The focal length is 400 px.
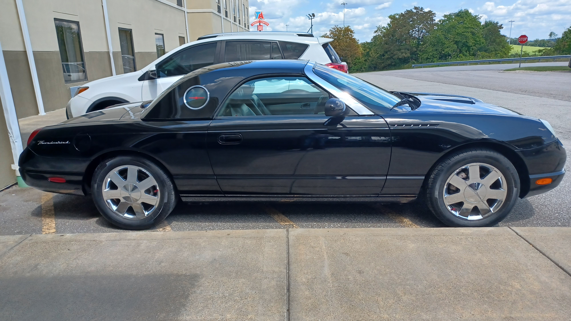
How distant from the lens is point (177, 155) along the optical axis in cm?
358

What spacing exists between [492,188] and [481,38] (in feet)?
234

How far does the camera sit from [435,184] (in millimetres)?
3457

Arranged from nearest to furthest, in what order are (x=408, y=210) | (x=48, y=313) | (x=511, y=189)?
(x=48, y=313) → (x=511, y=189) → (x=408, y=210)

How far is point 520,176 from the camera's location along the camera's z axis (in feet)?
11.6

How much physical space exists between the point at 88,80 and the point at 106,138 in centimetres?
1055

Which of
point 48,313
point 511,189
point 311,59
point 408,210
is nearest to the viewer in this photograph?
point 48,313

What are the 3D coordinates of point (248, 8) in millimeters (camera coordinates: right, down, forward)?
(-5011, -20556, 54062)

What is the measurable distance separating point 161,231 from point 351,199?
69.3 inches

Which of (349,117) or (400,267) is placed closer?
(400,267)

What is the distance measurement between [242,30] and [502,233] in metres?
45.3

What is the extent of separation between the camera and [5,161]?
4.87m

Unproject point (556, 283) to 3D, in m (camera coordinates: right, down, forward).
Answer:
(1.80, 0.82, 2.66)

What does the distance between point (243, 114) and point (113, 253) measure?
159cm

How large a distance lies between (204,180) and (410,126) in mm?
1885

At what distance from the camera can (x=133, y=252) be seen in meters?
3.17

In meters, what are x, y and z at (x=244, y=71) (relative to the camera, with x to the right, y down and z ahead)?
(-0.38, -0.83, 3.70)

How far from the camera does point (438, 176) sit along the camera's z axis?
11.3ft

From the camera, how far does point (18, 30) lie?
9719mm

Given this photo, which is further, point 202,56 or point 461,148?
point 202,56

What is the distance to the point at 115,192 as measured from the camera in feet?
12.0

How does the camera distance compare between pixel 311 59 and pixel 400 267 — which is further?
pixel 311 59

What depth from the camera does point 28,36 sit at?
9.91 m
